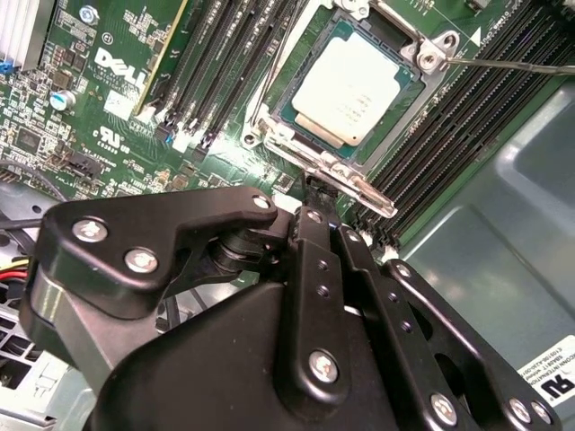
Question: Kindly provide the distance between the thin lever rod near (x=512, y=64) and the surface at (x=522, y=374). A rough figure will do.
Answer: ~12cm

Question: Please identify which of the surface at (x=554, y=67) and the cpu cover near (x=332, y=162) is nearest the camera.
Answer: The nearer one is the surface at (x=554, y=67).

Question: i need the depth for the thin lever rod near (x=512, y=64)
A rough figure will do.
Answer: Roughly 13cm.

